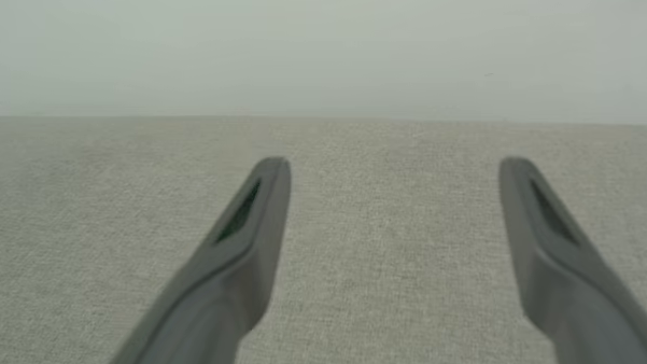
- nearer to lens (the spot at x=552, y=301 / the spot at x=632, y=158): The spot at x=552, y=301
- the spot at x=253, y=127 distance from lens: 52 centimetres
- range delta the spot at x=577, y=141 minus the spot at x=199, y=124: -12 centimetres
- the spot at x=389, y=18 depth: 62 centimetres
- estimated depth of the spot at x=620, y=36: 56 centimetres
